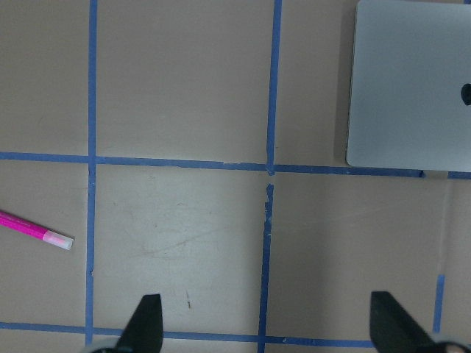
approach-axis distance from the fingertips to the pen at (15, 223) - 0.29 metres
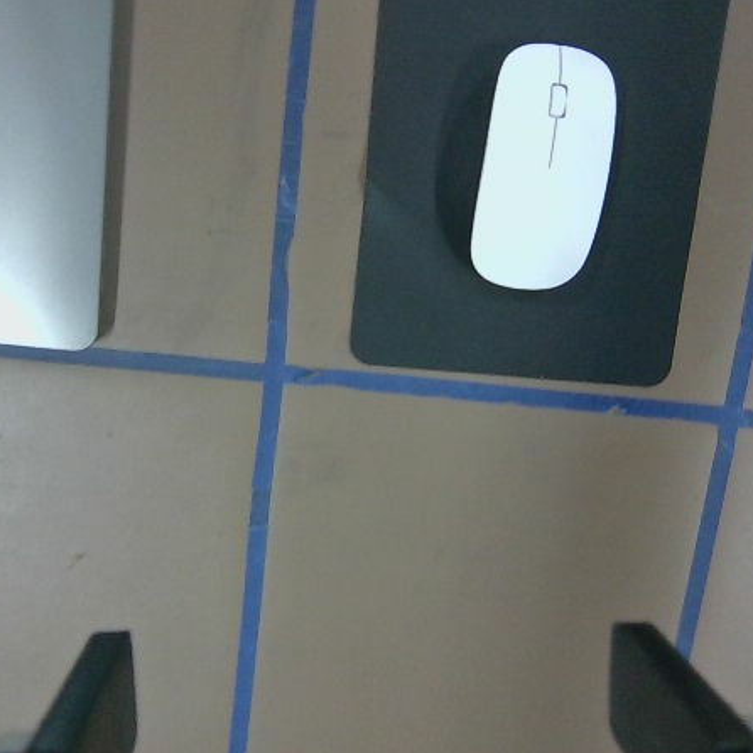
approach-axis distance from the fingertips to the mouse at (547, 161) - 0.22 metres
